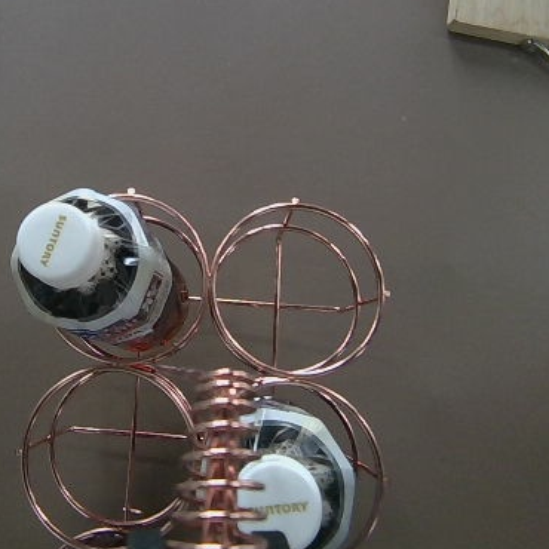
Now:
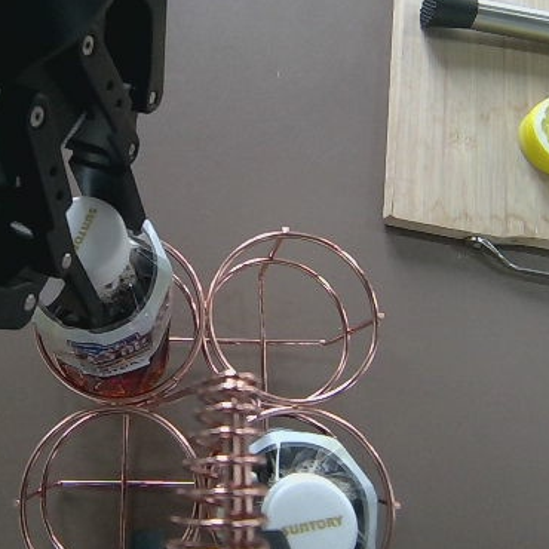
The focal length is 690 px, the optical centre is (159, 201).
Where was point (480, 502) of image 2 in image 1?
[523, 258]
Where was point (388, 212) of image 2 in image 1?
[452, 18]
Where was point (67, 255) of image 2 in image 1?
moved
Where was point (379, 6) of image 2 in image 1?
out of view
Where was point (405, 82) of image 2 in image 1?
out of view
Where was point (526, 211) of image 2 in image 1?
out of view
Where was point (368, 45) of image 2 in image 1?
out of view
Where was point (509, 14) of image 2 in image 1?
out of view
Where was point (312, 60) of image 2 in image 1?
out of view
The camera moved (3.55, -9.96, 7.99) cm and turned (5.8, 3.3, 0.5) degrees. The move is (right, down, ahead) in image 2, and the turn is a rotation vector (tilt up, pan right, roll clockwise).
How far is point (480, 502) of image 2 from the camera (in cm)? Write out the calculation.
In image 1: (523, 258)
Lens distortion: small
Corrected for the turn = (523, 258) rotated by (-5.8, -3.3, -0.5) degrees = (479, 324)
Disparity in y = 324 - 502 = -178 px
Pixels from centre = 324 - 201 = 123 px
Depth = (focal length * move down - pixels from centre * move ahead) / disparity = (690 * (-9.96) - 123 * 7.99) / (-178) = (-6872.4 - 982.77) / (-178) = -7855.17 / (-178) = 44.1 cm
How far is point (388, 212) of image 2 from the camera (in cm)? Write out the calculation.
In image 1: (452, 18)
Lens distortion: small
Corrected for the turn = (452, 18) rotated by (-5.8, -3.3, -0.5) degrees = (399, 92)
Disparity in y = 92 - 212 = -120 px
Pixels from centre = 92 - 201 = -109 px
Depth = (focal length * move down - pixels from centre * move ahead) / disparity = (690 * (-9.96) - (-109) * 7.99) / (-120) = (-6872.4 - (-870.91)) / (-120) = -6001.49 / (-120) = 50.0 cm
